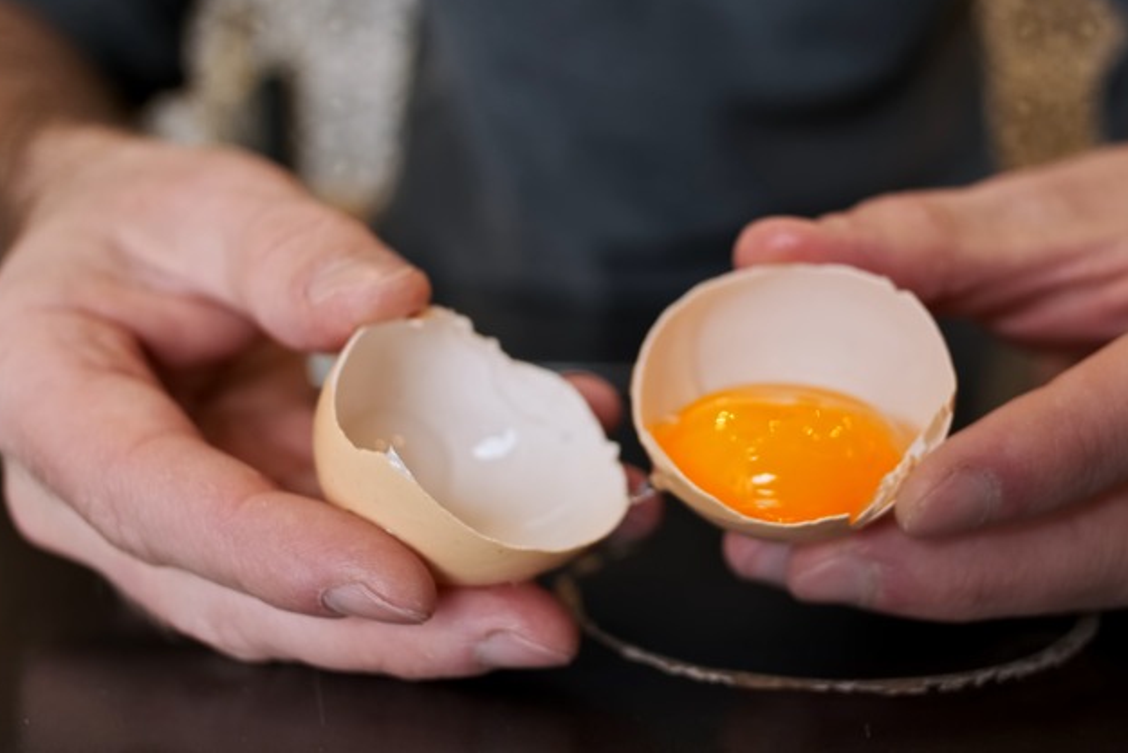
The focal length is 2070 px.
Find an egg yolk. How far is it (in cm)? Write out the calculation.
Position in the image: (784, 450)
Opposite edges: (650, 432), (899, 459)
Apparent size = √((899 - 650)² + (459 - 432)²) = 250 px
Physical size ≈ 3.5 cm
Depth = focal length × physical size / apparent size = 2070 × 3.5 / 250 = 29.0 cm
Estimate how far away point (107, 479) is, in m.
0.28
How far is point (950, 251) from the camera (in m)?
0.31
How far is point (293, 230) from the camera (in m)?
0.30
